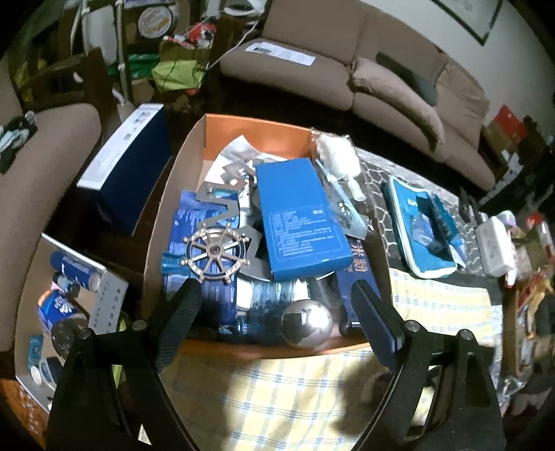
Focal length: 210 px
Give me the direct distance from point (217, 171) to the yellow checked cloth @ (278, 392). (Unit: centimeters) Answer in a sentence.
From point (217, 171) to the yellow checked cloth @ (278, 392) it is 32.7 centimetres.
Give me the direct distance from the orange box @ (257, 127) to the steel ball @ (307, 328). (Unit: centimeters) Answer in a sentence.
From the orange box @ (257, 127) to the steel ball @ (307, 328) it is 27.4 centimetres.
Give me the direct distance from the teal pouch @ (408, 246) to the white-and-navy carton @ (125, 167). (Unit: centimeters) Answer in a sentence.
From the teal pouch @ (408, 246) to the white-and-navy carton @ (125, 167) it is 73.3 centimetres.
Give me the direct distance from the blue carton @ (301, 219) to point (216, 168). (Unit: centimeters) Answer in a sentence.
From the blue carton @ (301, 219) to point (216, 168) it is 18.4 centimetres.
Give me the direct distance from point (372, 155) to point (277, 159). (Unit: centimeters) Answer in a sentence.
From point (372, 155) to point (277, 159) it is 28.8 centimetres.
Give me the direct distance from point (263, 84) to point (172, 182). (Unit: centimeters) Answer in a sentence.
From point (263, 84) to point (172, 182) it is 78.2 centimetres.
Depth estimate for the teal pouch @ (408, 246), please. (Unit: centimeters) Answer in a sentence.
The z-distance from the camera to the teal pouch @ (408, 246) is 33.6 centimetres.
